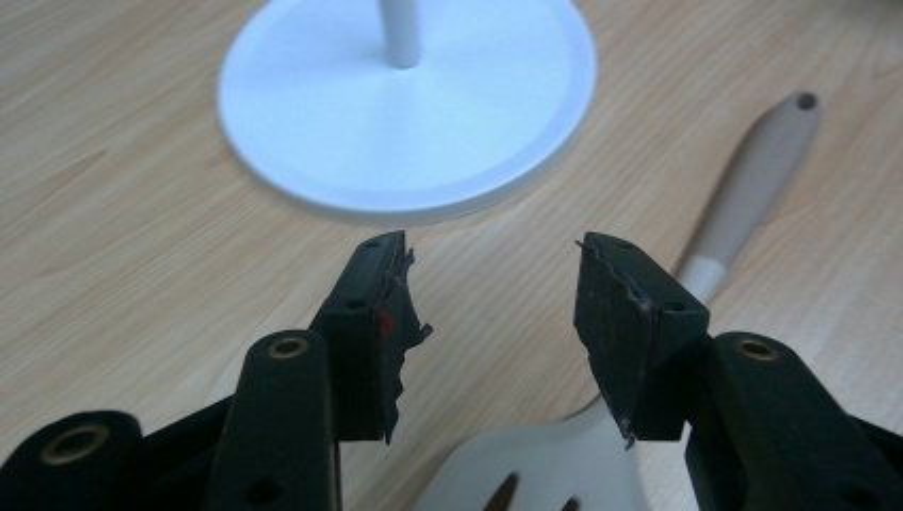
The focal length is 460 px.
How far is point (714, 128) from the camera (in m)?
0.240
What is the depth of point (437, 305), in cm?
20.3
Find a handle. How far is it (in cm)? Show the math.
Location: (769, 154)
Edges: (724, 176), (770, 206)
Span in pixels = √((770 − 724)² + (206 − 176)²) = 55 px
Actual span ≈ 2.5 cm
Distance from the camera = focal length × actual span / span in pixels = 460 × 2.5 / 55 = 20.9 cm
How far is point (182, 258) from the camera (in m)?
0.222
